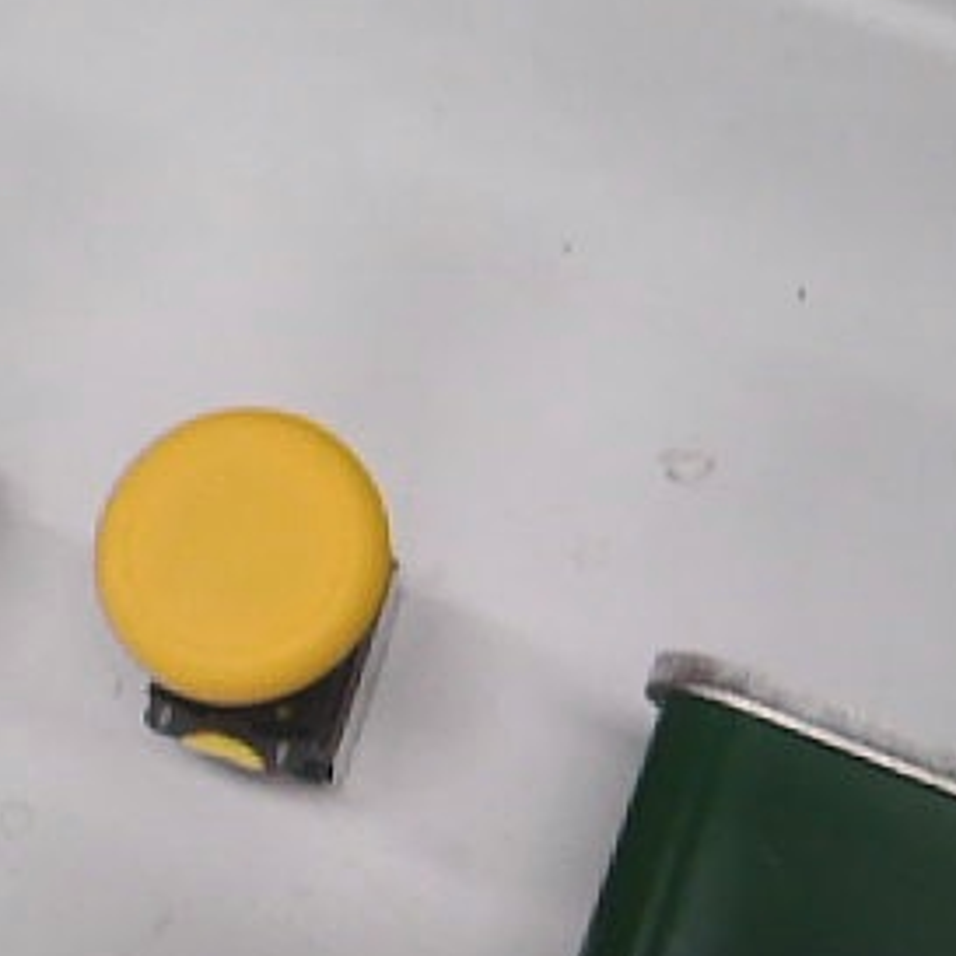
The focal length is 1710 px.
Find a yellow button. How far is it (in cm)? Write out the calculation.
Position in the image: (246, 527)
Edges: (121, 636), (366, 473)
Size in pixels = sqrt((366 - 121)^2 + (636 - 473)^2) = 294 px
Actual size: about 3.7 cm
Depth = focal length * actual size / size in pixels = 1710 * 3.7 / 294 = 21.5 cm
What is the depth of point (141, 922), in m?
0.27
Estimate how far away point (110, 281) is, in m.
0.31
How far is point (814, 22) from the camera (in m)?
0.34
